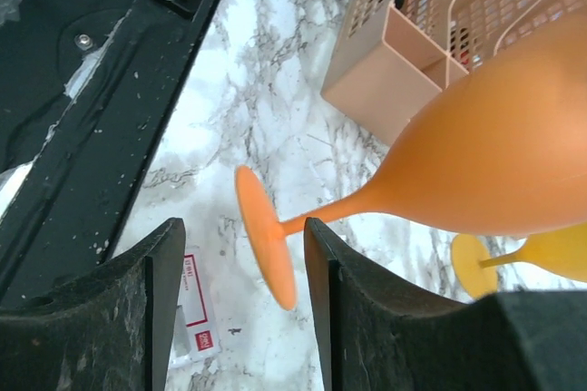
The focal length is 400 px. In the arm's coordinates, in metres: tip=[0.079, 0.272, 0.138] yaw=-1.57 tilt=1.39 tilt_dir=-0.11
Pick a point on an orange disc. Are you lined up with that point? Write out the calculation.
Orange disc: at (264, 229)
Where the gripper would land, going straight down: (147, 287)
Offset right in the image ≈ 0.017 m
Offset up in the image ≈ 0.006 m
Image right, in the arm's axes = (cos(yaw), sin(yaw)) = (cos(-1.57), sin(-1.57)) = (0.001, -1.000)
Image up, in the arm's axes = (-sin(yaw), cos(yaw)) = (1.000, 0.001)
Move = offset right * image right + offset up * image up = 0.017 * (0.001, -1.000) + 0.006 * (1.000, 0.001) = (0.006, -0.017) m
Goal = tip + move = (0.079, 0.272) + (0.006, -0.017) = (0.085, 0.255) m
Distance to move = sqrt(0.006^2 + (-0.017)^2) = 0.018 m
Lined up (within 0.02 m)? 0.018 < 0.02, so yes
